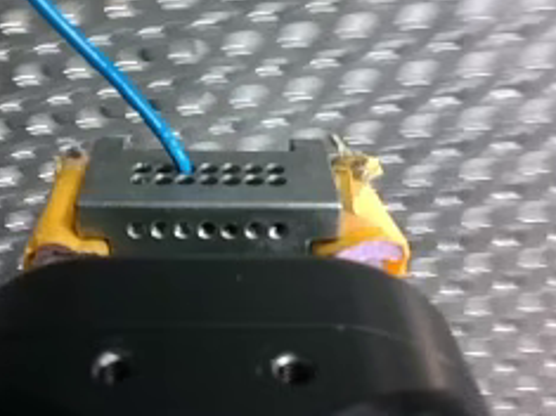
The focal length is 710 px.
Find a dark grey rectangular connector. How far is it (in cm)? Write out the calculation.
Position in the image: (254, 206)
Edges: (79, 197), (337, 197)
Apparent size = 337 - 79 = 258 px
Physical size ≈ 4.1 cm
Distance = focal length · physical size / apparent size = 710 · 4.1 / 258 = 11.3 cm
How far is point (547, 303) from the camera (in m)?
0.311
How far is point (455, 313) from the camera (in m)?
0.318
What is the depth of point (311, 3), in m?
0.275
